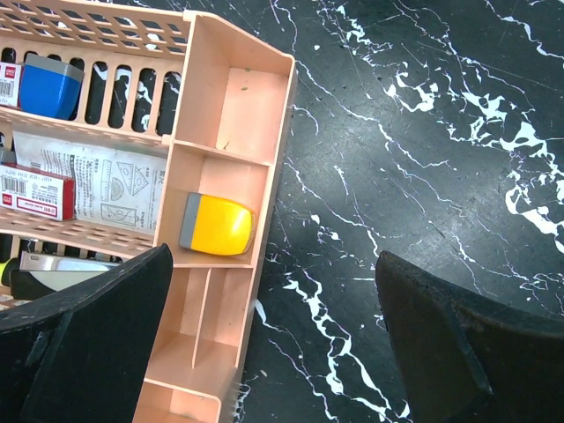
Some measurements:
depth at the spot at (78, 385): 82 mm
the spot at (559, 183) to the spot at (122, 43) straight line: 378 mm
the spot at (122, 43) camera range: 289 mm
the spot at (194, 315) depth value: 305 mm
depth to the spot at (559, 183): 275 mm
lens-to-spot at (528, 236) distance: 279 mm
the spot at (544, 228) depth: 277 mm
